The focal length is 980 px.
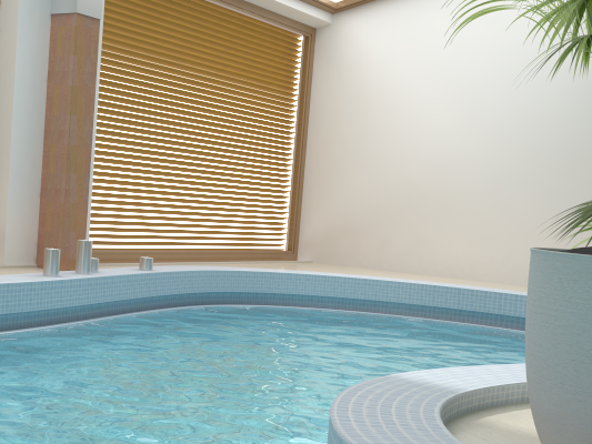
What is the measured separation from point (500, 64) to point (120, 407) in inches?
329

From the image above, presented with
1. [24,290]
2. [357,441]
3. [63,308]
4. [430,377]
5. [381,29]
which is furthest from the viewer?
[381,29]

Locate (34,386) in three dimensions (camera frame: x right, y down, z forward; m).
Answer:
(-1.27, 0.80, 4.67)

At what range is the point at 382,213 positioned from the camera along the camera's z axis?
40.5 ft

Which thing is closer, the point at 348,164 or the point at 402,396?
the point at 402,396

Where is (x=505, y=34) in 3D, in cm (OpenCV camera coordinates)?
(239, -214, 1164)

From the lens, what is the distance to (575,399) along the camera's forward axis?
2610mm

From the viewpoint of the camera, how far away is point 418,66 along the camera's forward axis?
39.9 feet

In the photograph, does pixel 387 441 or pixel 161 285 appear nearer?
pixel 387 441

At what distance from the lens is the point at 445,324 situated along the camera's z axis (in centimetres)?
906

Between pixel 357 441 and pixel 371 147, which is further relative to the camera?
pixel 371 147

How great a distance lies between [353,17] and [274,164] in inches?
82.2

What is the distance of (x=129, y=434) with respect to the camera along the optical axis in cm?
390

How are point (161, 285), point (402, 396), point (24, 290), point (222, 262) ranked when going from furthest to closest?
point (222, 262) → point (161, 285) → point (24, 290) → point (402, 396)

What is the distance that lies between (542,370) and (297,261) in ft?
32.1

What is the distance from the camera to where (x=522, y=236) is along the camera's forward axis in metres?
11.5

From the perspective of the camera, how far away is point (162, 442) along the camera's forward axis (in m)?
3.83

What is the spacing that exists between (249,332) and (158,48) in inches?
171

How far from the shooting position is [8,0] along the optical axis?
8229 millimetres

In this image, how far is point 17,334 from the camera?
20.6 ft

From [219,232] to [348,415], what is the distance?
347 inches

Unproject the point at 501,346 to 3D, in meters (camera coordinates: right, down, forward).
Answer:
(1.60, 0.98, 7.78)

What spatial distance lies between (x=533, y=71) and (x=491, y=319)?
3529 mm
